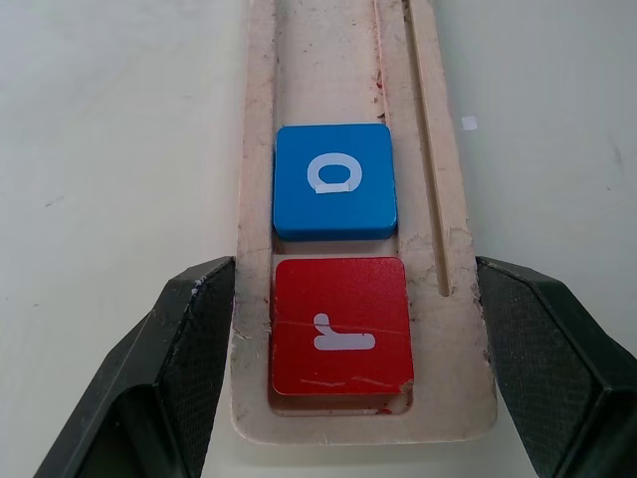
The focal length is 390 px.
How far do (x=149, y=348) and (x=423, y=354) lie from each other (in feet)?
0.194

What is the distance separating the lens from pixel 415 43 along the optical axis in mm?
121

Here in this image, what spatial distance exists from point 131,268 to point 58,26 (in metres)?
0.101

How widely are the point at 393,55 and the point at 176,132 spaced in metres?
0.072

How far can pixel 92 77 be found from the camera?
135 millimetres

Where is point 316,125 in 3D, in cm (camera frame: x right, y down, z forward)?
(0.0, -3.1, 10.8)

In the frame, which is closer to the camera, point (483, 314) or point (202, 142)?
point (483, 314)

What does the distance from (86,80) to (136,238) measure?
0.212ft

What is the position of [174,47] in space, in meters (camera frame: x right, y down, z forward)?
(-0.050, -0.067, 0.136)

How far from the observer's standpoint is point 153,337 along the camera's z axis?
0.220 feet

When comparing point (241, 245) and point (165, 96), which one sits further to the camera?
point (165, 96)

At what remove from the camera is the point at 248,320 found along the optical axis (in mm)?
96

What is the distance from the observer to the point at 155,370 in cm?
6.1

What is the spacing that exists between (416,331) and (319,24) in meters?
0.102

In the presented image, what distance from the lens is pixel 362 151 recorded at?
104 mm

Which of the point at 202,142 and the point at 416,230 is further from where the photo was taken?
the point at 202,142

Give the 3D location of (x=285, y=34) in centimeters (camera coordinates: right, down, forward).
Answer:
(-1.1, -6.8, 12.9)

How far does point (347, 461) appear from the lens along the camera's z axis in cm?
9.0

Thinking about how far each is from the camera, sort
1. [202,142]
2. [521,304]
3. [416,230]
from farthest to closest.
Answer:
[202,142] → [416,230] → [521,304]

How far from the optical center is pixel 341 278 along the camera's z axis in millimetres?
94

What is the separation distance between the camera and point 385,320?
9.0cm

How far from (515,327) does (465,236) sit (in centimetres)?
2.7

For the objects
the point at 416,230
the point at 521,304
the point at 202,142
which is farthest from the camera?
the point at 202,142
